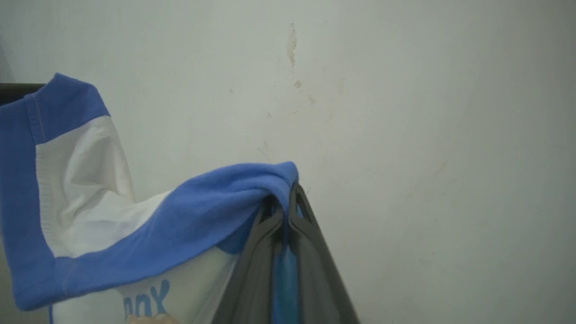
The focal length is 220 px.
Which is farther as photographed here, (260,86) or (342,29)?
(260,86)

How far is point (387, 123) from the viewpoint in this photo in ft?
1.43

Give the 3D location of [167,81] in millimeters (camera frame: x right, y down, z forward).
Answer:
(-343, -273, 622)

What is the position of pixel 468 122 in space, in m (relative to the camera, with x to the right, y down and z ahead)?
(0.315, -0.097, 0.380)

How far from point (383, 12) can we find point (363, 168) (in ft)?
0.96

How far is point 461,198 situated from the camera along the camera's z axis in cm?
40.8

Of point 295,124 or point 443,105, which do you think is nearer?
point 443,105

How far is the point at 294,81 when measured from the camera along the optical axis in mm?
501

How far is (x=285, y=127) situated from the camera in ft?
1.76

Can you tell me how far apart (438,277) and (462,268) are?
0.05 m

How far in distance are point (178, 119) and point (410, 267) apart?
27.43 inches

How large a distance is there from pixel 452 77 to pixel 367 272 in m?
0.43

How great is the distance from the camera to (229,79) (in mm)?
573

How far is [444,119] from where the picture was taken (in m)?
0.39

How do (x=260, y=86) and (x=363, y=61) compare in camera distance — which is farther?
(x=260, y=86)

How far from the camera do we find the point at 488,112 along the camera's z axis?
36.4 cm

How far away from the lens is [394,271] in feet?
1.61

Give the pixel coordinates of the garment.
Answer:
[203,221]
